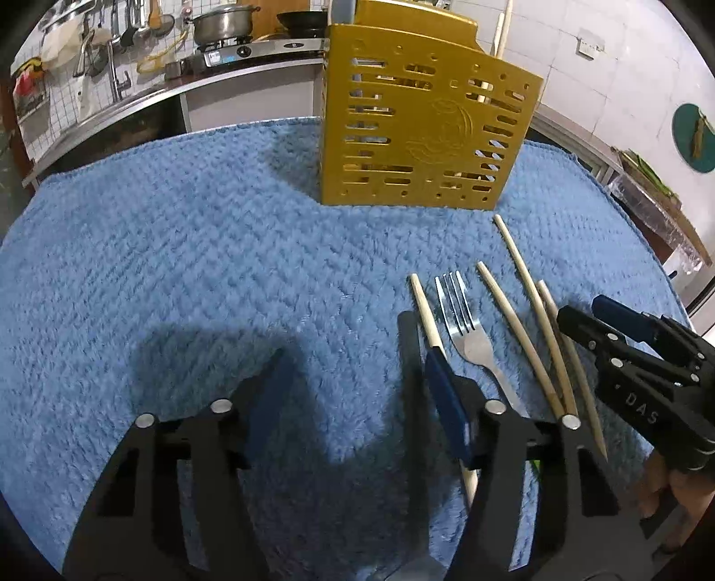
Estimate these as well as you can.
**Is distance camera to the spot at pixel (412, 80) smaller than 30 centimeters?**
Yes.

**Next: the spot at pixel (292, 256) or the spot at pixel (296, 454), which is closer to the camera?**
The spot at pixel (296, 454).

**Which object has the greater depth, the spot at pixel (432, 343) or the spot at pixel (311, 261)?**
The spot at pixel (311, 261).

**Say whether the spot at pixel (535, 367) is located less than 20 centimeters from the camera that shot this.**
Yes.

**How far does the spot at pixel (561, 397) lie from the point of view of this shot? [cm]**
Roughly 11.9 centimeters.

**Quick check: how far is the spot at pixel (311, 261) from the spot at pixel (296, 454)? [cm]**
Roughly 10.7 centimeters.

